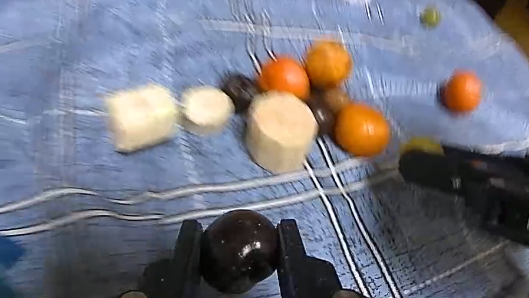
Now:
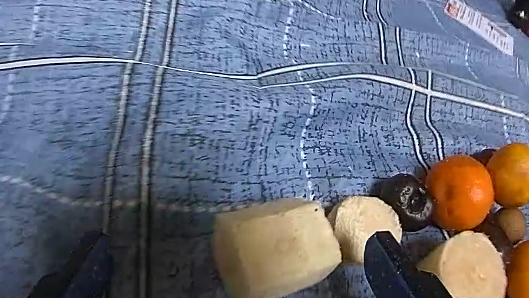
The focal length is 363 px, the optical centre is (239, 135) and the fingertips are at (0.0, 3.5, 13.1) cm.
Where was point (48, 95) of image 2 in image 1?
[2, 70]
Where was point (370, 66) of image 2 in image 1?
[218, 21]
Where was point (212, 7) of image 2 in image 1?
[107, 3]
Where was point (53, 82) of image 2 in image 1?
[4, 63]
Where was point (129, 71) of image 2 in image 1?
[52, 45]
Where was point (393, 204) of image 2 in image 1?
[227, 91]
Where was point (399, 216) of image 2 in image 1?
[230, 97]
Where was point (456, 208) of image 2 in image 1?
[274, 87]
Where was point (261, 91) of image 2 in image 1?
[135, 42]
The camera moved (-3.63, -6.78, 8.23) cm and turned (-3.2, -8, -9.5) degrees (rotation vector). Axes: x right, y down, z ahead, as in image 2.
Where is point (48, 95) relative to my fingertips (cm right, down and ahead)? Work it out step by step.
Match in image 1: (2, 70)
Lens distortion: too large to triangulate
Estimated depth ≈ 15.9 cm
Right of the camera ≈ -9.3 cm
Down from the camera ≈ -1.9 cm
From the fingertips = (right, down, depth) − fingertips = (-9.3, -1.9, 15.9) − (0.0, 3.5, 13.1) = (-9.3, -5.4, 2.8) cm
Between the fingers? no
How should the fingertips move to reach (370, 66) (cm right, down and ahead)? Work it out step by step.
Match in image 1: (218, 21)
Lens distortion: too large to triangulate
Estimated depth ≈ 19.7 cm
Right of the camera ≈ 7.6 cm
Down from the camera ≈ -4.0 cm
From the fingertips = (right, down, depth) − fingertips = (7.6, -4.0, 19.7) − (0.0, 3.5, 13.1) = (7.6, -7.5, 6.6) cm
Between the fingers? no
